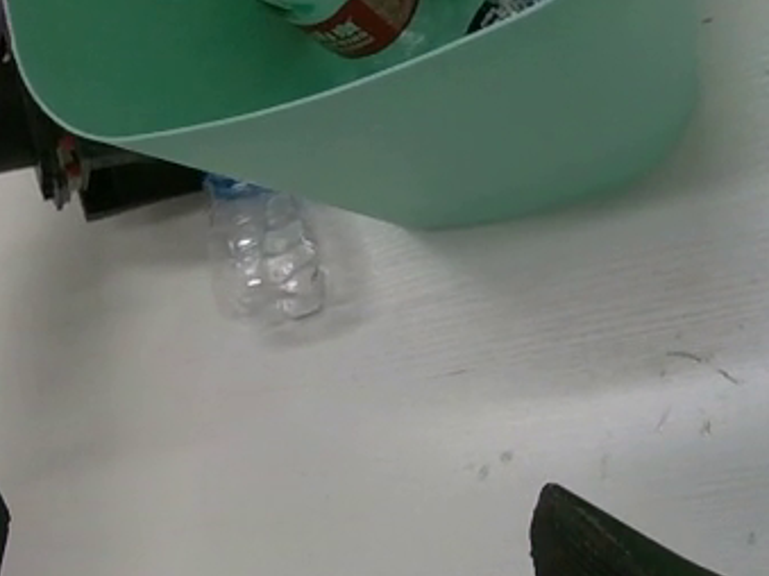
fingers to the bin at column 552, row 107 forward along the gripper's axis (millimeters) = 172
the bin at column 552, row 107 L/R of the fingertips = right
